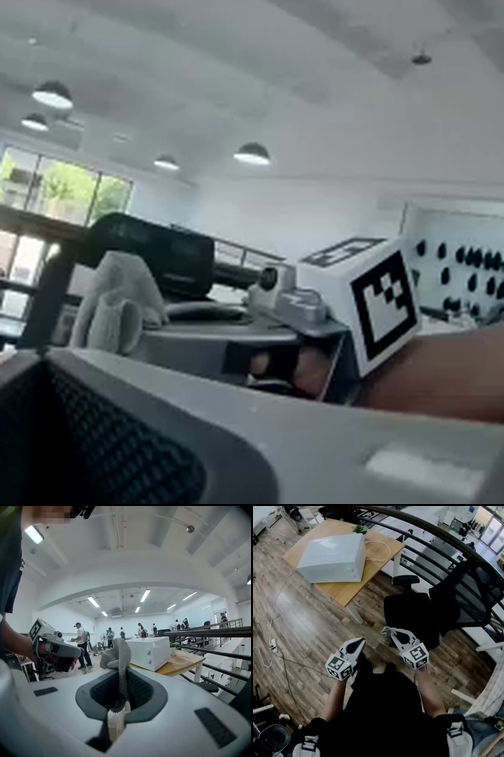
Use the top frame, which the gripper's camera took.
Q1. Is the surface at [181, 208] in front of the surface at [34, 287], as seen from the camera?
A1. No.

Q2. Depth reading at the surface at [179, 39]? (Unit: centimeters)
A2. 434 cm.

Q3. The surface at [179, 244] and the surface at [126, 184]: which of them is farther from the lens?
A3. The surface at [126, 184].

